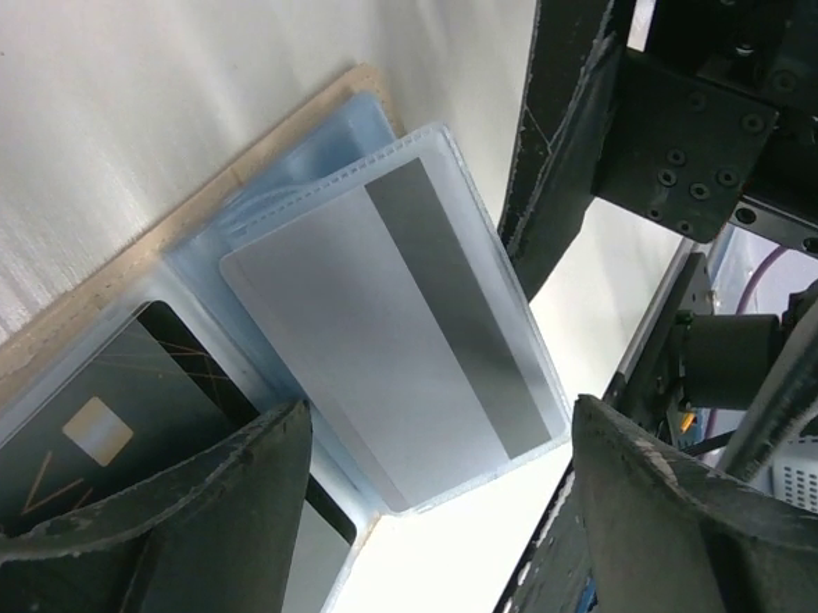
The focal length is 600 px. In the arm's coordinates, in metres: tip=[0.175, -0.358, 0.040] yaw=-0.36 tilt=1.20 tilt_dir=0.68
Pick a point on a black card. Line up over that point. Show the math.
Black card: pixel (149, 406)
Going straight down, the gripper lands at: (439, 410)
Error right in the image ≈ -0.059 m
Error up in the image ≈ 0.003 m
Image right, in the arm's axes = (cos(yaw), sin(yaw)) = (cos(-0.36), sin(-0.36)) = (0.936, -0.352)
Image up, in the arm's axes = (-sin(yaw), cos(yaw)) = (0.352, 0.936)
Move = error right × image right + error up × image up = -0.059 × (0.936, -0.352) + 0.003 × (0.352, 0.936) = (-0.054, 0.024) m
Goal = tip + move = (0.175, -0.358) + (-0.054, 0.024) = (0.121, -0.334) m
Distance to move = √((-0.054)² + 0.024²) = 0.059 m
Lined up already (within 0.02 m)? 0.059 ≥ 0.02, so no
